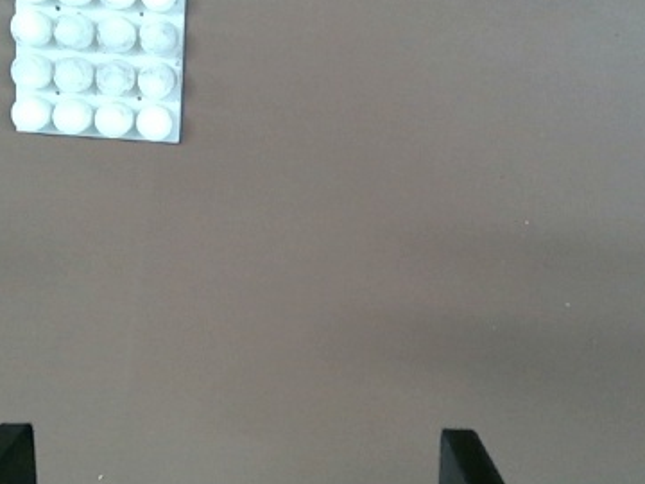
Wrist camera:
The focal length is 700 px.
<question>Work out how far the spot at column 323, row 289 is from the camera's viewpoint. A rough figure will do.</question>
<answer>57 centimeters</answer>
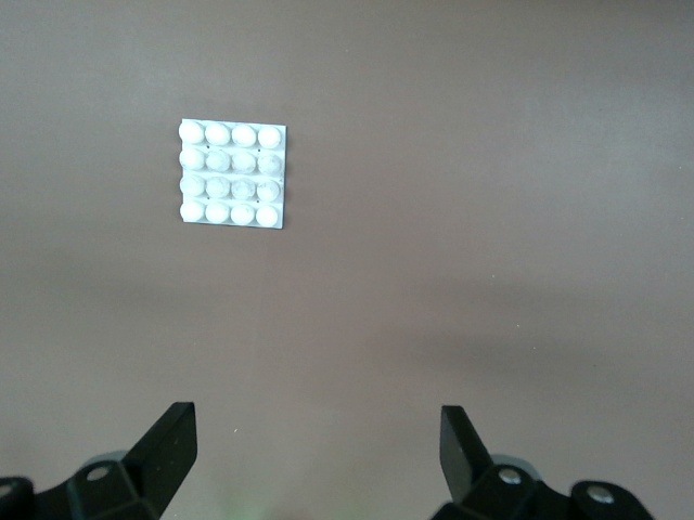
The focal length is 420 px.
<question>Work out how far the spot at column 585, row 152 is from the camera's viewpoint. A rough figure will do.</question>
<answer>52 centimeters</answer>
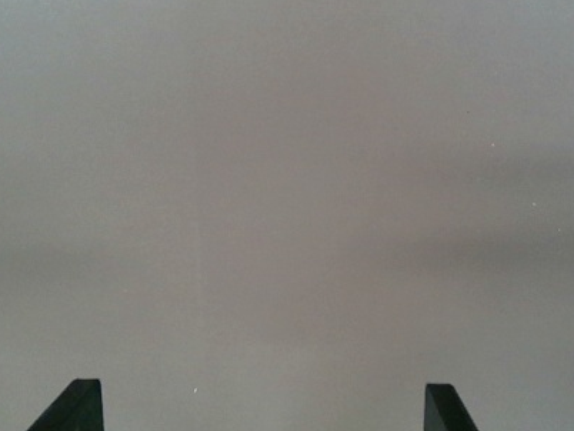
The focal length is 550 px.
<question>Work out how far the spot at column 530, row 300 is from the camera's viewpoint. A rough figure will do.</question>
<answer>59 centimeters</answer>
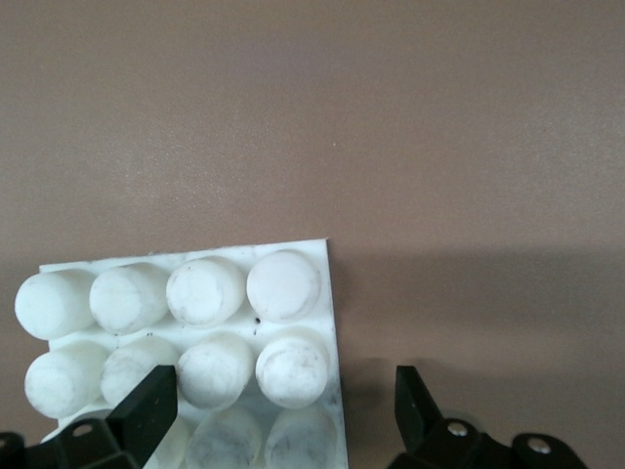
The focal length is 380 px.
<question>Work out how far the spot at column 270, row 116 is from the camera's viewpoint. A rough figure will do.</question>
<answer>16 centimeters</answer>
